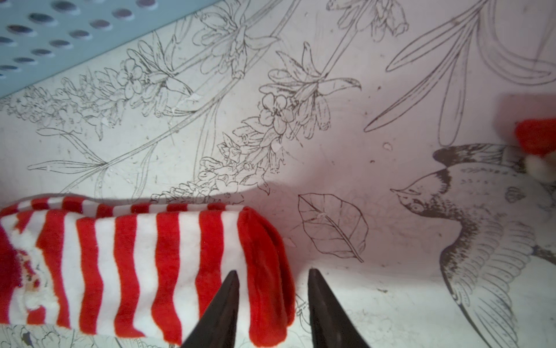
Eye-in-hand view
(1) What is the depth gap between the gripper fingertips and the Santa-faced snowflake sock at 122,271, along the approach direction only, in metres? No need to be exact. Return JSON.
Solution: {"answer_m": 0.03}
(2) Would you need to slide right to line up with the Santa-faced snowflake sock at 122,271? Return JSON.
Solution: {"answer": false}
